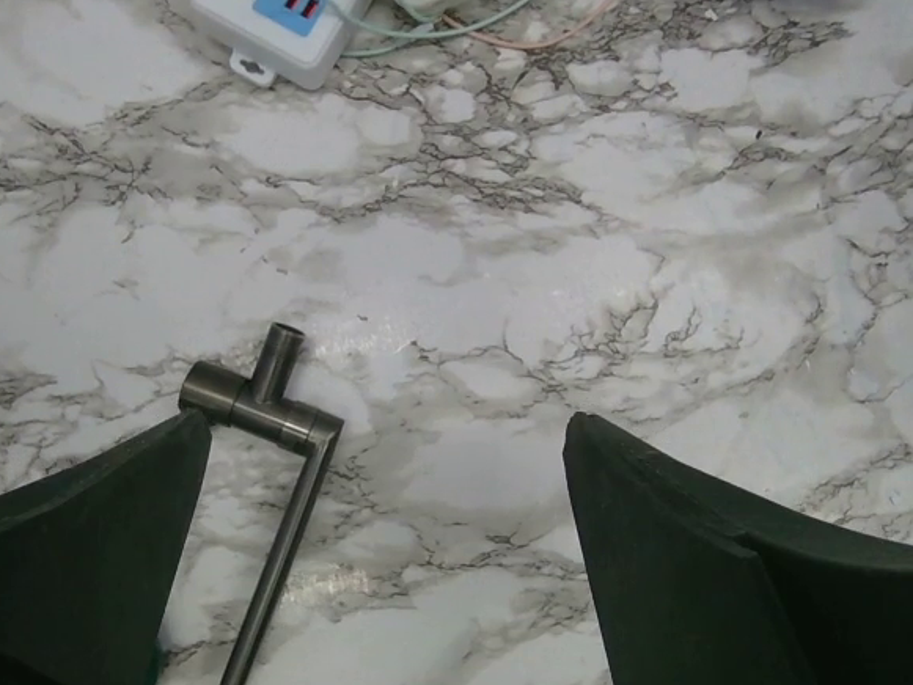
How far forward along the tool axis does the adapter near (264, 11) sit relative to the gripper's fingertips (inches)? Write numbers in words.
eleven inches
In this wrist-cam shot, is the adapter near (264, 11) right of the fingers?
no
